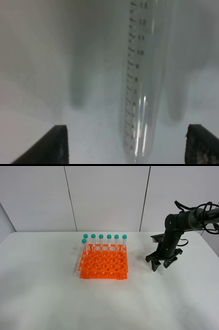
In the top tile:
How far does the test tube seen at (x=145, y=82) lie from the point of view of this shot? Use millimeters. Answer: Approximately 132 mm
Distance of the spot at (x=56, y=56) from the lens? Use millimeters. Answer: Approximately 129 mm
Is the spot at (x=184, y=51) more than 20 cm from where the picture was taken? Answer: No
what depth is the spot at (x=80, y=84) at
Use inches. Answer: Approximately 5.3 in
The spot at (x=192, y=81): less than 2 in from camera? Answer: No
